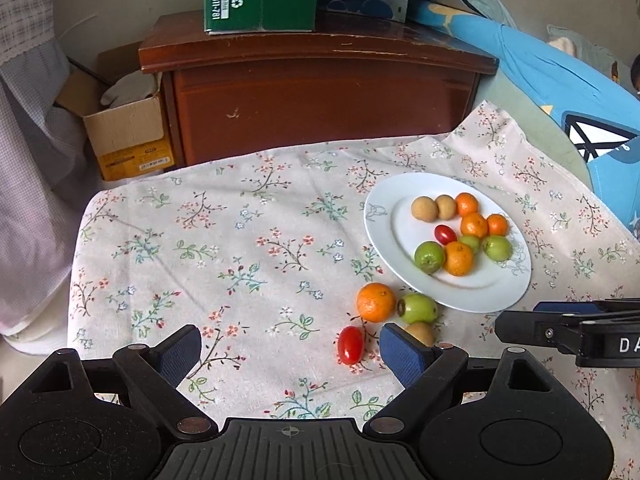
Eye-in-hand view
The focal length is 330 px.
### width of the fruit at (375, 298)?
1.3 inches

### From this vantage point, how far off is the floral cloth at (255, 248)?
About 12.5 inches.

